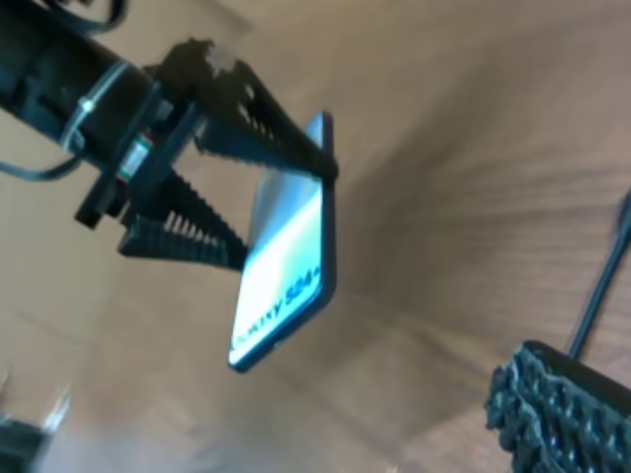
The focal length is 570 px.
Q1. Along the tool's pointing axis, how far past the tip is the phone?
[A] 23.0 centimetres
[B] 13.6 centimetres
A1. B

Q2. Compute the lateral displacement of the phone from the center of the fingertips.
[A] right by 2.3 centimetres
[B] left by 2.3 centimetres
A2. A

